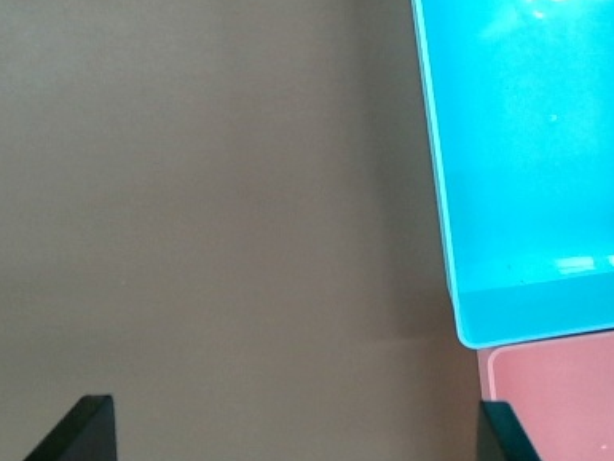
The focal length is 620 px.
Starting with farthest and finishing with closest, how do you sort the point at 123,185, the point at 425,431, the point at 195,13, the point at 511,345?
the point at 425,431 > the point at 123,185 > the point at 195,13 > the point at 511,345

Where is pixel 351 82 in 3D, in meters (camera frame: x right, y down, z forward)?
(0.040, -0.132, 0.543)

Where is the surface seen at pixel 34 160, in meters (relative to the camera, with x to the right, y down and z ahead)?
(-0.250, -0.065, 0.577)

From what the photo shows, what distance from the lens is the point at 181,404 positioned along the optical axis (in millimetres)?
623

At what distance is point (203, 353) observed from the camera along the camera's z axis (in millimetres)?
609

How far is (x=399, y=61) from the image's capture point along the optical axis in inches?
21.10

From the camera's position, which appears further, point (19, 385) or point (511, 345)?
point (19, 385)

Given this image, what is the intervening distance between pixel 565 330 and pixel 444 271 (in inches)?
5.07

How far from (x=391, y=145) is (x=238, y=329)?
0.23 metres

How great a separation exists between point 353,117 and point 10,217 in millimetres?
333

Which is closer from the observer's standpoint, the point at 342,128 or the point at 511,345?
the point at 511,345

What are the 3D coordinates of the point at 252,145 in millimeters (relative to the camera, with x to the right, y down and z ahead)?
(-49, -77, 561)

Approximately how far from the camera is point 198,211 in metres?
0.58

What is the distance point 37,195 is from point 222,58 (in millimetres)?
215

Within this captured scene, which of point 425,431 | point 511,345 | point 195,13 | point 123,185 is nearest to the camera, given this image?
point 511,345

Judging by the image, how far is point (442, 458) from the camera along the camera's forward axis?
0.62 meters

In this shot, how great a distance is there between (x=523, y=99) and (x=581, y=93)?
5.2cm

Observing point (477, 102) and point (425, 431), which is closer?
point (477, 102)

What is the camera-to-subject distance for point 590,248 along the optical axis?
0.56 meters

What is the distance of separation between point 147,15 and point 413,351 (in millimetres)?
395

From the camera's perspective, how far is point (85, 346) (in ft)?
2.02

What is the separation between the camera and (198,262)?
589 mm

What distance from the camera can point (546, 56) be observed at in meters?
0.53
